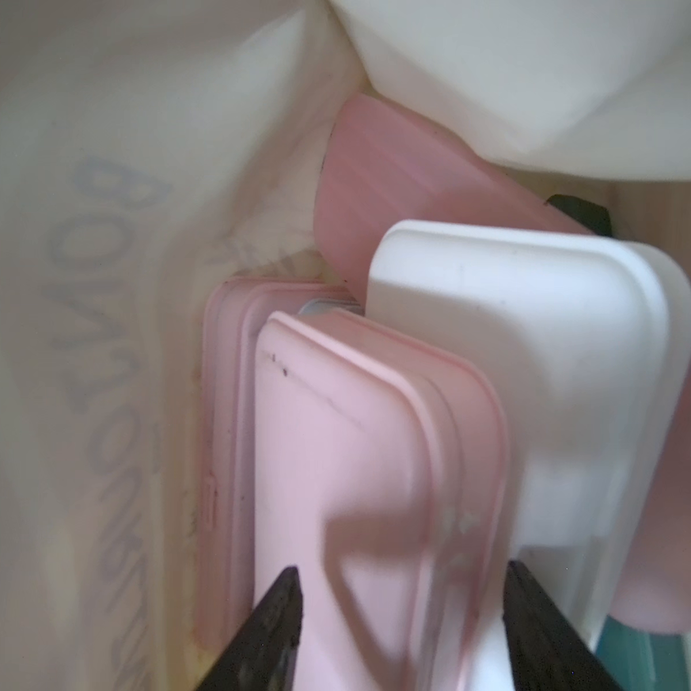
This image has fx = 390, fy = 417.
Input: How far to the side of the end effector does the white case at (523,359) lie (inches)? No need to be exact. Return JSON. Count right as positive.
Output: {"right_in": 1}
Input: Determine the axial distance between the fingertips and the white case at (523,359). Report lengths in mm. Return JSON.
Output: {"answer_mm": 14}
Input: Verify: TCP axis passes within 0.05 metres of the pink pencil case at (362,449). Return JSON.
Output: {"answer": true}
